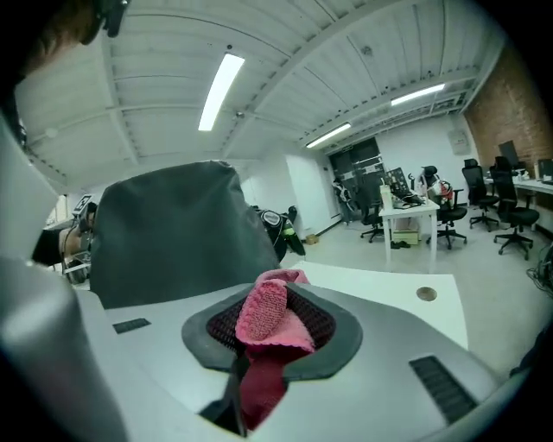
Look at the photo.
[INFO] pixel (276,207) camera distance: 394.7 cm
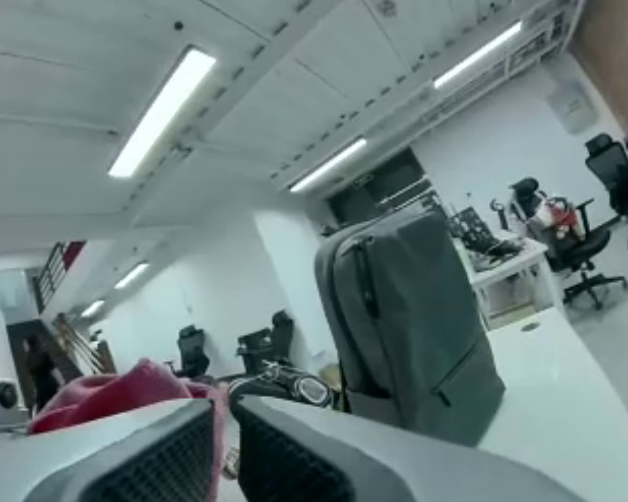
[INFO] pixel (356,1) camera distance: 214.7 cm
